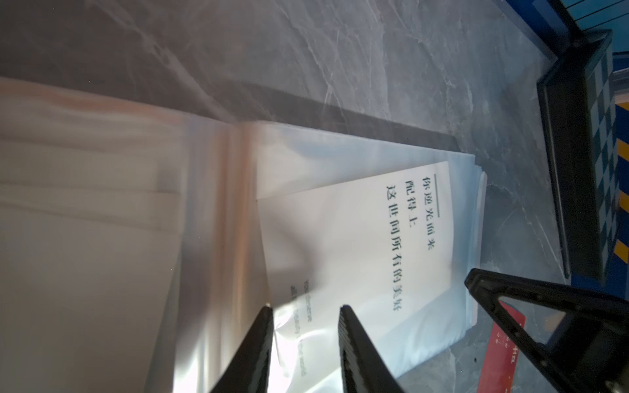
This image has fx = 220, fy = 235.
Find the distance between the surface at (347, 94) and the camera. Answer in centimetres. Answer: approximately 13.7 cm
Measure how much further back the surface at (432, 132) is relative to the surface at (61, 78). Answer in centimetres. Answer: approximately 10.3 cm
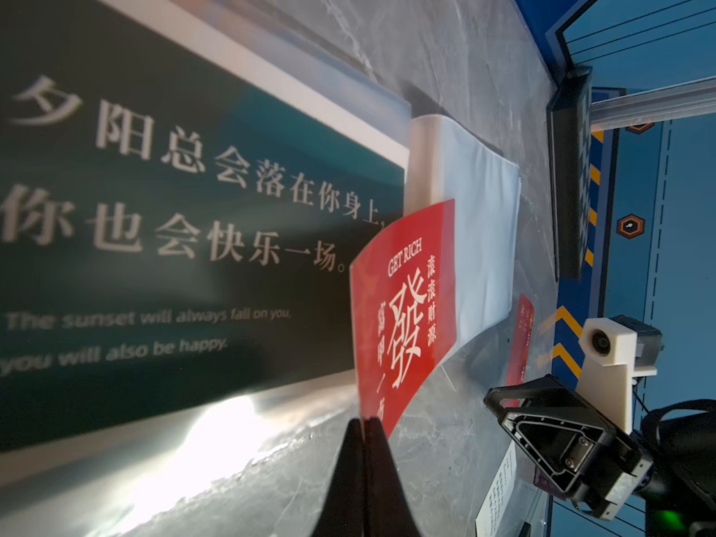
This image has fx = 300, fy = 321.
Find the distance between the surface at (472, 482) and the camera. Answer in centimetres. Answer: approximately 32.4 cm
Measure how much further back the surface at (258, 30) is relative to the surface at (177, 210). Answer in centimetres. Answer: approximately 2.0 cm
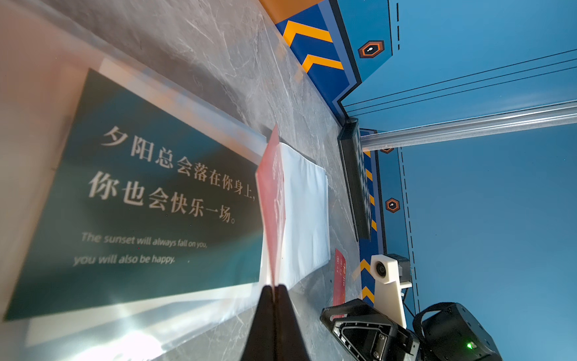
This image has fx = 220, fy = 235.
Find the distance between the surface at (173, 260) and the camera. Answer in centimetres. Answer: approximately 11.9 cm
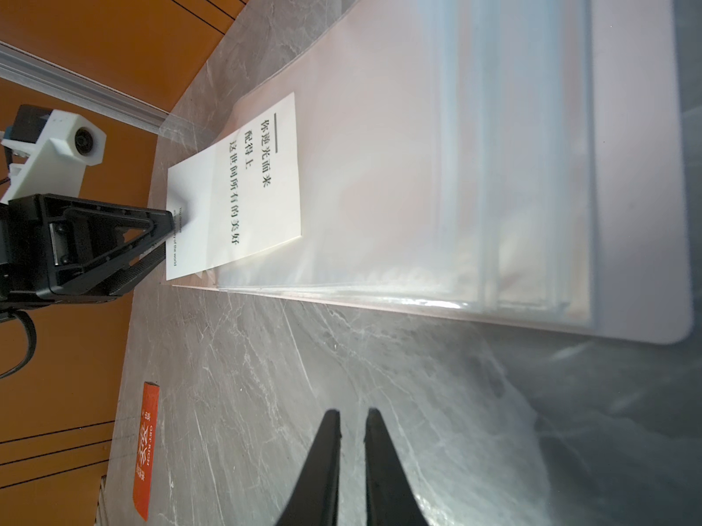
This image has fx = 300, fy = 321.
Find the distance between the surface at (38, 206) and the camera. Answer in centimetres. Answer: approximately 19.6 cm
